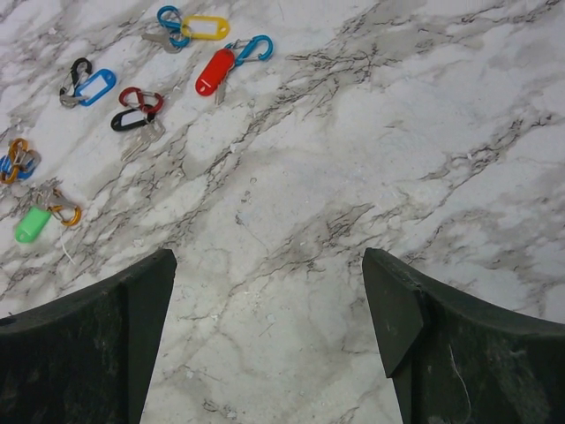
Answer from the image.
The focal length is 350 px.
tcp to the green-tagged key along the approach axis, how far
[A] 79 mm
[B] 136 mm
B
Along the direction of approach, how far does the red tag @ <221, 65> lie ahead of the tips?
[A] 226 mm
[B] 72 mm
[C] 128 mm
A
How far sideways must you move the gripper to be aligned with the green-tagged key?
[A] 242 mm right
[B] 242 mm left
B
Which way, and how far, should the hand shift sideways to be centered on the red tag @ <221, 65>?
[A] 47 mm left
[B] 47 mm right
A
